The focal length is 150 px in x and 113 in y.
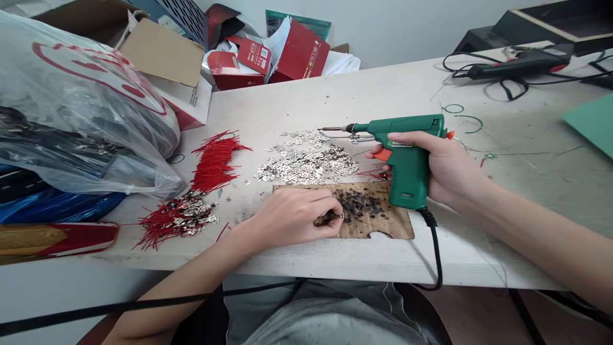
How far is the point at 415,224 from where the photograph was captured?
0.210 metres

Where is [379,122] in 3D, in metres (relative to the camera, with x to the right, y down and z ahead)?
(0.103, -0.094, 0.216)

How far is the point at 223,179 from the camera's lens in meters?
0.301

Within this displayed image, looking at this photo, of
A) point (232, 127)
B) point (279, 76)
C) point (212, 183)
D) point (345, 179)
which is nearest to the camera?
point (345, 179)

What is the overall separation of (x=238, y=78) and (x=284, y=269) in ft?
3.138

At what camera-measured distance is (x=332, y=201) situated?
194mm

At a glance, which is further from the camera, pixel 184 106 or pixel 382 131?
pixel 184 106

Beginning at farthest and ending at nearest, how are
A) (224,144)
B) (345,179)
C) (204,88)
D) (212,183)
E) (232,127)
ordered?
(204,88) → (232,127) → (224,144) → (212,183) → (345,179)

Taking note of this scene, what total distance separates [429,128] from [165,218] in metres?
0.436

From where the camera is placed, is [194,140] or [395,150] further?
[194,140]

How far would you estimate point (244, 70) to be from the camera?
683mm

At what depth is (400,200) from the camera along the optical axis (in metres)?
0.194

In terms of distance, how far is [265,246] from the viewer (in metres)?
0.181

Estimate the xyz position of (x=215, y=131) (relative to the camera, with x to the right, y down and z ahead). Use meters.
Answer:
(-0.226, -0.137, 0.381)

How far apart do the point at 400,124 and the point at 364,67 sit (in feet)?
3.295

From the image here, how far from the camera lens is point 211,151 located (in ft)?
1.053

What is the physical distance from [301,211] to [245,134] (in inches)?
11.56

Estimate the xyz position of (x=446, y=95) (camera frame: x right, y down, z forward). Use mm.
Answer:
(289, -213, 316)

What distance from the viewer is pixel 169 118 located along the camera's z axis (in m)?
0.273

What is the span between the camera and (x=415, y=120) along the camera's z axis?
18.6cm

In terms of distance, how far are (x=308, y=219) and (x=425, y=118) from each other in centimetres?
20.7

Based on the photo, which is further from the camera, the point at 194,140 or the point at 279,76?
the point at 279,76

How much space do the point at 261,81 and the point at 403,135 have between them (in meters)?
0.855
